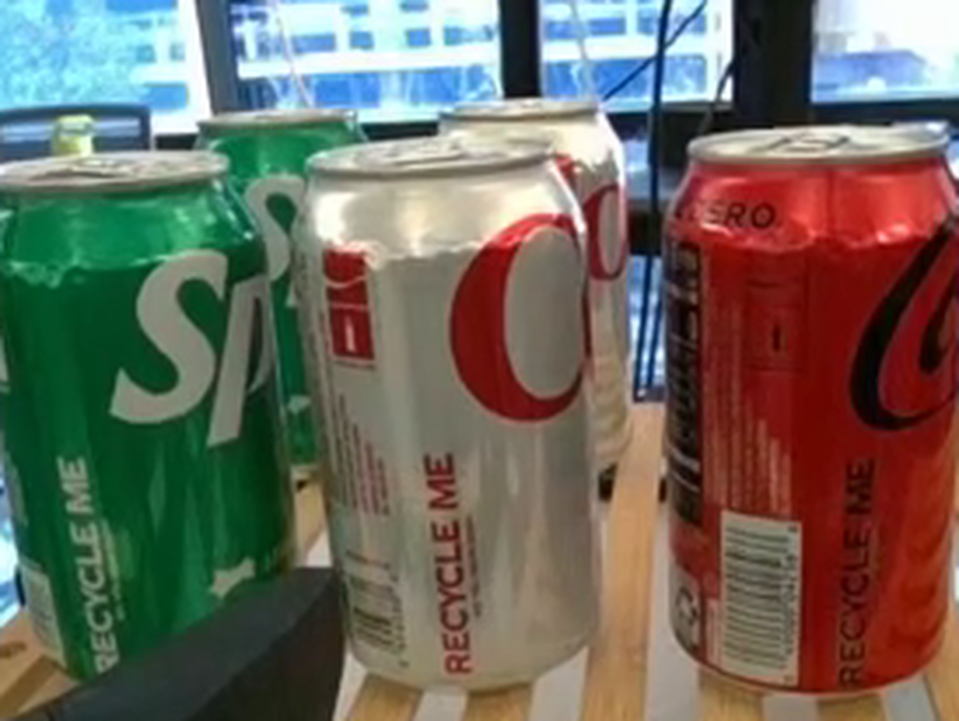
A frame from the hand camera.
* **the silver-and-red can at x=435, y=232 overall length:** 122 mm.
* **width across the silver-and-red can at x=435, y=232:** 58 mm.
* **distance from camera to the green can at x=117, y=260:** 233 mm.
